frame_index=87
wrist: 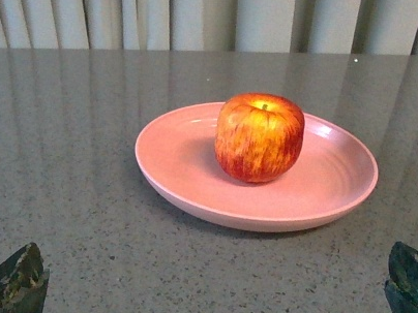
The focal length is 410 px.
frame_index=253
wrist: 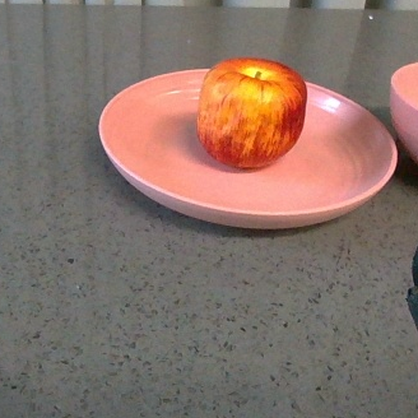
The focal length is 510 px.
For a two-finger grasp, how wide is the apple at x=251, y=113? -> Approximately 6.6 centimeters
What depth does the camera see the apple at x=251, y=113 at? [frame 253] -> Approximately 29.9 centimeters
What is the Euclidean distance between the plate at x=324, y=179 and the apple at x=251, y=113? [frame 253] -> Approximately 7.2 centimeters
